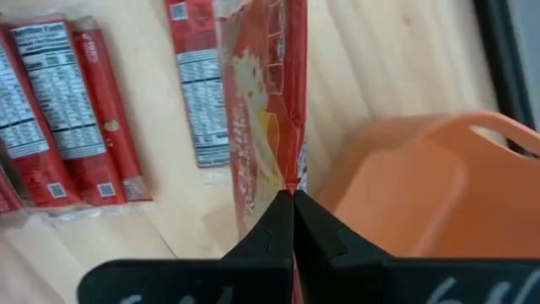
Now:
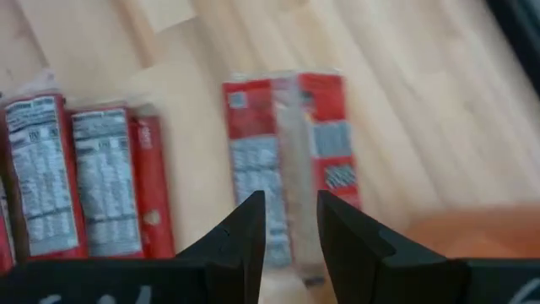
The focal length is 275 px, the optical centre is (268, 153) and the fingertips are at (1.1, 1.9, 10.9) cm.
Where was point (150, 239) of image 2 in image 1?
[113, 143]
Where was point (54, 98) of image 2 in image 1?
out of view
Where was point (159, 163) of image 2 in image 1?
[109, 76]
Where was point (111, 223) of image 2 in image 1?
[75, 131]
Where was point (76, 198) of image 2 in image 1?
[37, 110]
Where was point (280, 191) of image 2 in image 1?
[223, 100]
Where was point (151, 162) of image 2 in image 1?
[101, 75]
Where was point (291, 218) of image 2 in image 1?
[235, 123]
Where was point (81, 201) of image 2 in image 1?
[43, 113]
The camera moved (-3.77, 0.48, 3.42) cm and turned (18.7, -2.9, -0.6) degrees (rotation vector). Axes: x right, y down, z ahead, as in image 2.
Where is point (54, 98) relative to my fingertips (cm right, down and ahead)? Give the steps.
Match in image 1: out of view, so can't triangulate
Estimated depth ≈ 20.0 cm
Right of the camera ≈ -15.8 cm
Down from the camera ≈ -4.1 cm
Offset = (right, down, depth) − fingertips = (-15.8, -4.1, 20.0) − (1.1, 1.9, 10.9) = (-16.9, -6.0, 9.1) cm
If I closed now, would that point be between the fingertips? no
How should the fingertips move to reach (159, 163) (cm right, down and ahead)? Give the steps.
Match in image 1: (109, 76)
Lens distortion: small
Without the rotation = (109, 76) rotated by (-18.7, 2.9, 0.6) degrees = (133, 167)
Parallax in x = 133 − 159 = -26 px
Pixels from centre = 133 − 268 = -135 px
Depth = (focal length × move right − pixels from centre × move ahead) ÷ parallax = (275 × (-3.77) − (-135) × 3.42) ÷ (-26) = (-1036.75 − (-461.7)) ÷ (-26) = -575.05 ÷ (-26) = 22.1 cm
Right of the camera = (x − centre x) × depth ÷ focal length = (159 − 268) × 22.1 ÷ 275 = -8.8 cm
Down from the camera = (y − centre y) × depth ÷ focal length = (163 − 153) × 22.1 ÷ 275 = 0.8 cm
Offset = (right, down, depth) − fingertips = (-8.8, 0.8, 22.1) − (1.1, 1.9, 10.9) = (-9.9, -1.1, 11.2) cm
If I closed now, would that point be between the fingertips? no
